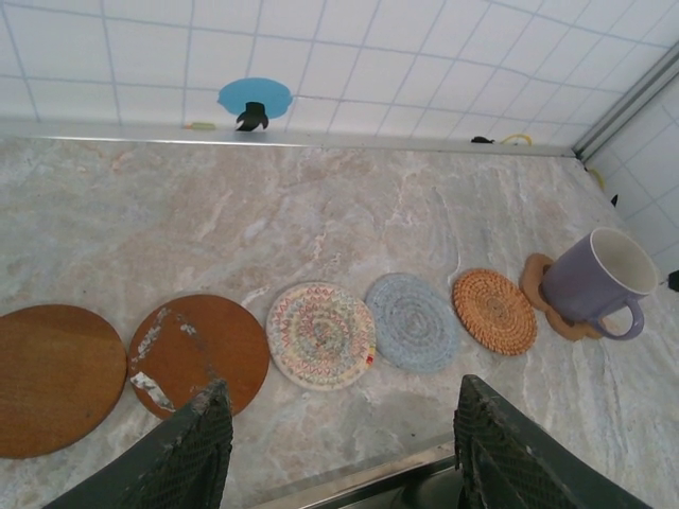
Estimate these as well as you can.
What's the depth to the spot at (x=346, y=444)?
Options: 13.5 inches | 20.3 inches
13.5 inches

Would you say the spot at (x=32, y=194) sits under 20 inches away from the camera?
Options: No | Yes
Yes

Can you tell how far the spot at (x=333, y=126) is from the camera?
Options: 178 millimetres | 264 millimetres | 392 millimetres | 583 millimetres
583 millimetres

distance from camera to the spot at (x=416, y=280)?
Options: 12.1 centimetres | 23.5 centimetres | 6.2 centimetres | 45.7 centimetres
45.7 centimetres

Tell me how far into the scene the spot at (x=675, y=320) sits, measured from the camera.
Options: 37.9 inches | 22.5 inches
22.5 inches

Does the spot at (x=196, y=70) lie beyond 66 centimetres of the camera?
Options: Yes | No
No

